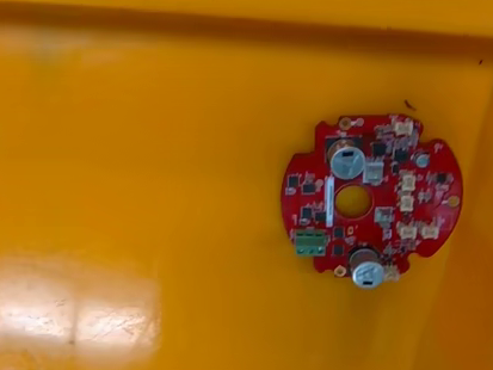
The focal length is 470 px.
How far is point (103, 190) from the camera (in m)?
0.252
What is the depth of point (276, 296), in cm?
27.5
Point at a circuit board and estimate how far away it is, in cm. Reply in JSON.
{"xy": [412, 195], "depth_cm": 23.8}
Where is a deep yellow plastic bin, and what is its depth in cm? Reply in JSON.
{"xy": [119, 75], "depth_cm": 23.0}
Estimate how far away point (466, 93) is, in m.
0.233
